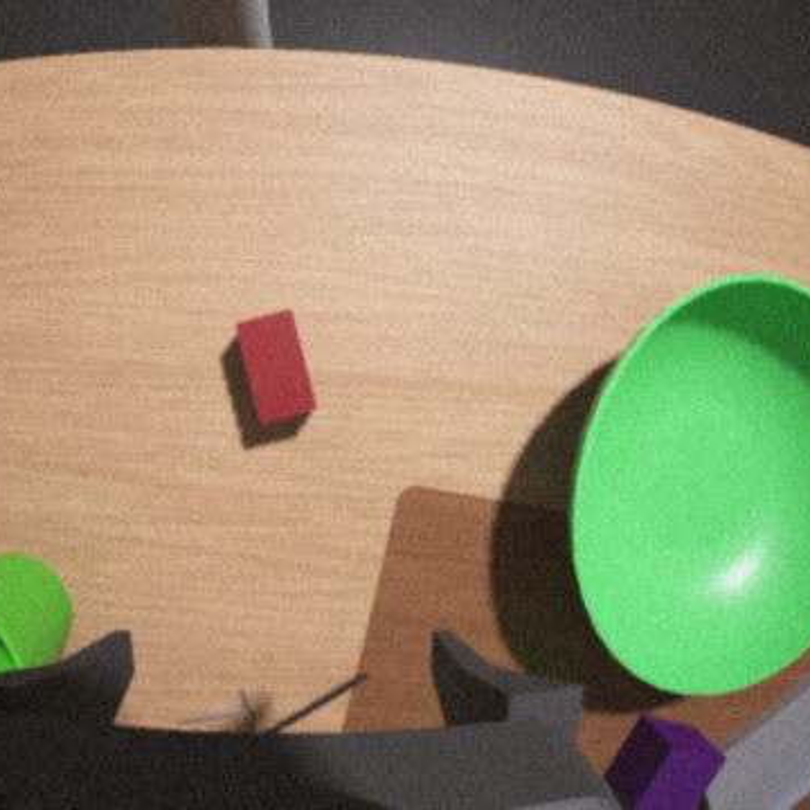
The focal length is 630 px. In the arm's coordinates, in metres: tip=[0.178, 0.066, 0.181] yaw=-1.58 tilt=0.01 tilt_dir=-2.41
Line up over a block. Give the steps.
Block: pixel (275, 365)
Going straight down, the gripper lands at: (293, 520)
Gap right in the image ≈ -0.006 m
Gap up in the image ≈ 0.071 m
Image right, in the arm's axes = (cos(yaw), sin(yaw)) = (cos(-1.58), sin(-1.58)) = (-0.009, -1.000)
Image up, in the arm's axes = (-sin(yaw), cos(yaw)) = (1.000, -0.009)
Move = gap right × image right + gap up × image up = -0.006 × (-0.009, -1.000) + 0.071 × (1.000, -0.009) = (0.071, 0.005) m
Target = tip + move = (0.178, 0.066) + (0.071, 0.005) = (0.249, 0.071) m
Distance to move = √(0.071² + 0.005²) = 0.071 m
Lined up before moving (within 0.02 m)? 0.071 ≥ 0.02, so no
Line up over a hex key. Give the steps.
Hex key: pixel (228, 714)
Going straight down, the gripper lands at: (293, 520)
Gap right in the image ≈ -0.036 m
Gap up in the image ≈ -0.103 m
Image right, in the arm's axes = (cos(yaw), sin(yaw)) = (cos(-1.58), sin(-1.58)) = (-0.009, -1.000)
Image up, in the arm's axes = (-sin(yaw), cos(yaw)) = (1.000, -0.009)
Move = gap right × image right + gap up × image up = -0.036 × (-0.009, -1.000) + (-0.103) × (1.000, -0.009) = (-0.103, 0.037) m
Target = tip + move = (0.178, 0.066) + (-0.103, 0.037) = (0.075, 0.103) m
Distance to move = √((-0.103)² + 0.037²) = 0.109 m
Lined up before moving (within 0.02 m)? 0.109 ≥ 0.02, so no
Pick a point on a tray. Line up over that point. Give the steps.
Tray: pixel (788, 743)
Going straight down, the gripper lands at: (293, 520)
Gap right in the image ≈ 0.327 m
Gap up in the image ≈ -0.180 m
Image right, in the arm's axes = (cos(yaw), sin(yaw)) = (cos(-1.58), sin(-1.58)) = (-0.009, -1.000)
Image up, in the arm's axes = (-sin(yaw), cos(yaw)) = (1.000, -0.009)
Move = gap right × image right + gap up × image up = 0.327 × (-0.009, -1.000) + (-0.180) × (1.000, -0.009) = (-0.183, -0.325) m
Target = tip + move = (0.178, 0.066) + (-0.183, -0.325) = (-0.005, -0.259) m
Distance to move = √((-0.183)² + (-0.325)²) = 0.373 m
Lined up before moving (within 0.02 m)? 0.373 ≥ 0.02, so no
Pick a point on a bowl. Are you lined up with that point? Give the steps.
Bowl: pixel (727, 484)
Going straight down, the gripper lands at: (293, 520)
Gap right in the image ≈ 0.230 m
Gap up in the image ≈ 0.008 m
Image right, in the arm's axes = (cos(yaw), sin(yaw)) = (cos(-1.58), sin(-1.58)) = (-0.009, -1.000)
Image up, in the arm's axes = (-sin(yaw), cos(yaw)) = (1.000, -0.009)
Move = gap right × image right + gap up × image up = 0.230 × (-0.009, -1.000) + 0.008 × (1.000, -0.009) = (0.006, -0.230) m
Target = tip + move = (0.178, 0.066) + (0.006, -0.230) = (0.184, -0.164) m
Distance to move = √(0.006² + (-0.230)²) = 0.230 m
Lined up (within 0.02 m)? 0.230 ≥ 0.02, so no
